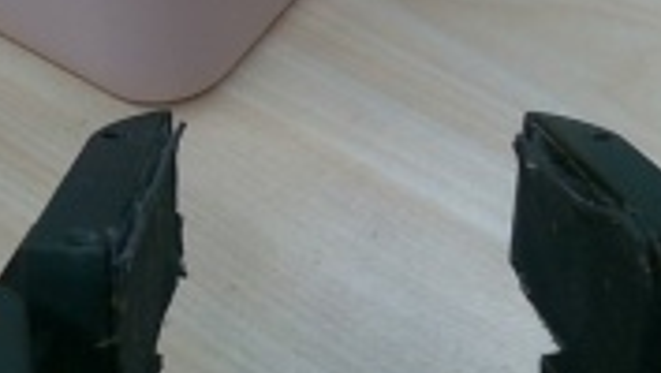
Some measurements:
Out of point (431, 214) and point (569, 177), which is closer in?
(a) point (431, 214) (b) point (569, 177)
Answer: b
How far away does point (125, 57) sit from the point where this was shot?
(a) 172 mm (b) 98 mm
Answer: a
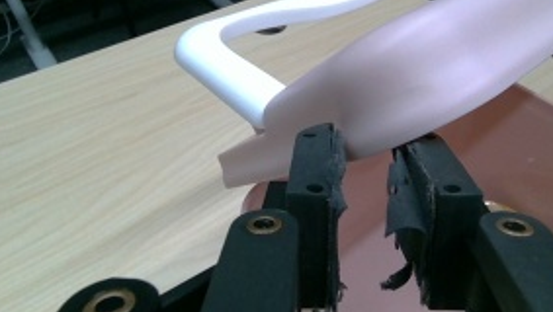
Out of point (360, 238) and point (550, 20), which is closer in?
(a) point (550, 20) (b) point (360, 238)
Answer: a
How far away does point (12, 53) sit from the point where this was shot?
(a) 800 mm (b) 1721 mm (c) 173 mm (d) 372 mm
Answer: b
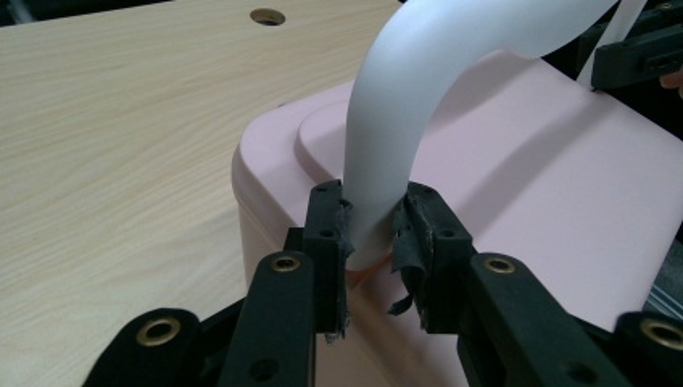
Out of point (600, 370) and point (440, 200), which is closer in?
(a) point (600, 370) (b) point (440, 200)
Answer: a
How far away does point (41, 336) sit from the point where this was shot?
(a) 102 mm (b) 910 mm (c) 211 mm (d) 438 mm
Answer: c
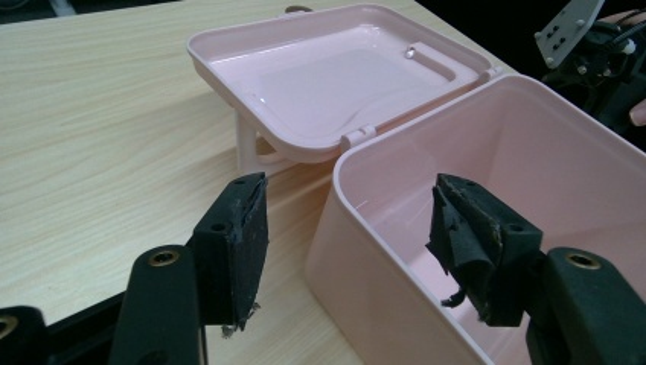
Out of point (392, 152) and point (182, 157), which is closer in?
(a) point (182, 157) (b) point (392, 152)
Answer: b
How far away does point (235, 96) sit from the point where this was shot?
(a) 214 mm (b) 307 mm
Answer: a
